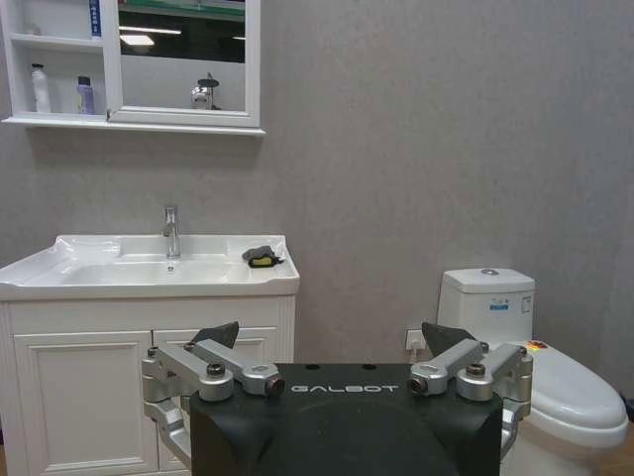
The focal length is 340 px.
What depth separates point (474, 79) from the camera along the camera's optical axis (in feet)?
4.363

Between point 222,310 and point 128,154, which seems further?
point 128,154

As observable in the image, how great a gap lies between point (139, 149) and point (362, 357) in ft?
3.972

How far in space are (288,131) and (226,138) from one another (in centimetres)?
22.6

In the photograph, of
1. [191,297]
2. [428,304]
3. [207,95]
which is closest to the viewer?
[191,297]

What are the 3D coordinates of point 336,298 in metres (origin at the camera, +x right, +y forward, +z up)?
(0.084, 1.414, -0.304)

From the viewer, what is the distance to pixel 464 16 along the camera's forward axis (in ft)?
4.186

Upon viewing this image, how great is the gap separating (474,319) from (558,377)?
31.2 centimetres

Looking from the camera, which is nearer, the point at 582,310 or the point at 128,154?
the point at 128,154

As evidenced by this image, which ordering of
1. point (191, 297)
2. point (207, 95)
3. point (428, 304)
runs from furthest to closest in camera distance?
point (428, 304) → point (207, 95) → point (191, 297)

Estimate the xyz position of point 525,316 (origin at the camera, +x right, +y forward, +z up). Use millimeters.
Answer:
(850, 1376, -372)

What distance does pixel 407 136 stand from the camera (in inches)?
52.42

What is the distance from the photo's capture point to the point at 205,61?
111.4 centimetres

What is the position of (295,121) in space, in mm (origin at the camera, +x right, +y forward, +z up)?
(-74, 1255, 381)

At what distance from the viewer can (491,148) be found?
1.396 meters

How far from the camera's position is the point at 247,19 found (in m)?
1.093

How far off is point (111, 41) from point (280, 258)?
849mm

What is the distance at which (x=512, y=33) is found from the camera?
4.333 ft

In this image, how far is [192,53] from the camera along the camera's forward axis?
1101 mm

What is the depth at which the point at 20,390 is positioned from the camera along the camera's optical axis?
878 mm

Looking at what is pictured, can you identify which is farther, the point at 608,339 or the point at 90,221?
the point at 608,339

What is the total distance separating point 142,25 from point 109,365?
1.009 m

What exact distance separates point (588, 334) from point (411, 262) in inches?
41.34
